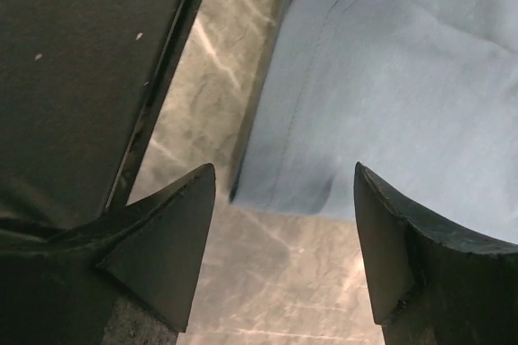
From the end effector fingertips to the black mounting rail near (81,49) it is 91 mm.
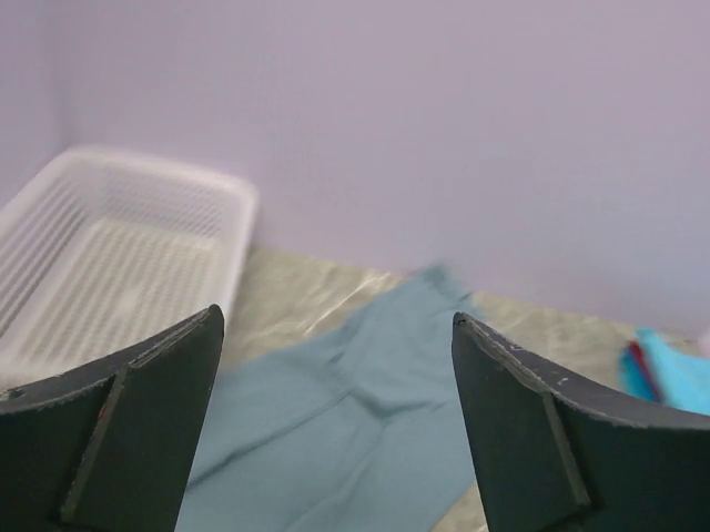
From the end effector fingertips to the shirt near (355,433) it is 420 mm.
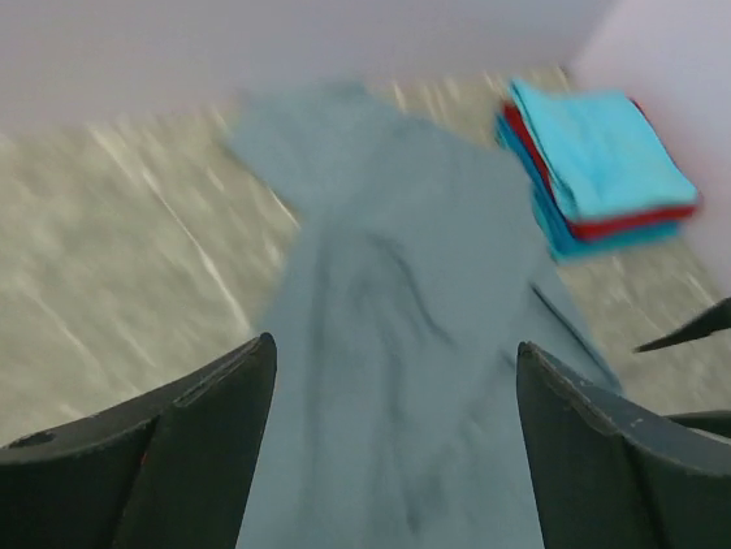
From the end effector fingertips to the shirt near (390,275) it is 400 mm.
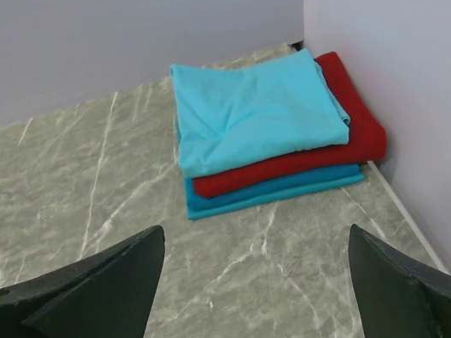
From the end effector fingertips to the turquoise shirt near (251,109) it is 321 mm.
